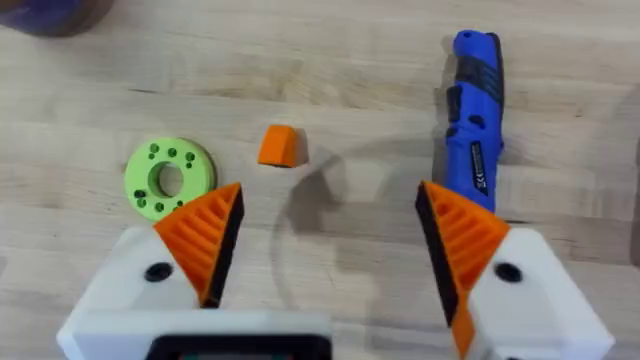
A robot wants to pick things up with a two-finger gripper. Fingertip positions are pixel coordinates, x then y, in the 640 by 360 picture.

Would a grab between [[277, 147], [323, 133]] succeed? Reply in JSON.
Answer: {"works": false, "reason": "finger_hits_object"}

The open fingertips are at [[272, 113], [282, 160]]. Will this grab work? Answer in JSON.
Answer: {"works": false, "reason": "finger_hits_object"}

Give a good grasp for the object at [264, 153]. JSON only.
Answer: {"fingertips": [[253, 144], [301, 145]]}

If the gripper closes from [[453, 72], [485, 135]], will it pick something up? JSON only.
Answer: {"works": false, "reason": "too_narrow"}

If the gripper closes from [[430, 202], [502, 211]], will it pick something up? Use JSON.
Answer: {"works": false, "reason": "slips"}

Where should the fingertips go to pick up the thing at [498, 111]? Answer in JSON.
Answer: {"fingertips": [[434, 118], [506, 121]]}

